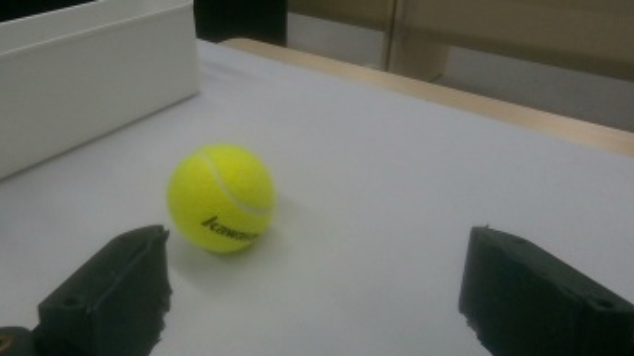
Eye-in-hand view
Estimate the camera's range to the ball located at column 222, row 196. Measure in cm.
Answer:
It's 22.4 cm away.
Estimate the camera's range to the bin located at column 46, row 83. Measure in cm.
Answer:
It's 32.9 cm away.
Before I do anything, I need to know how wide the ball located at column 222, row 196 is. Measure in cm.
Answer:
I'd estimate 6.3 cm.
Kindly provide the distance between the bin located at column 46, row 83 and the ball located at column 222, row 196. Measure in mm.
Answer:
Around 216 mm.
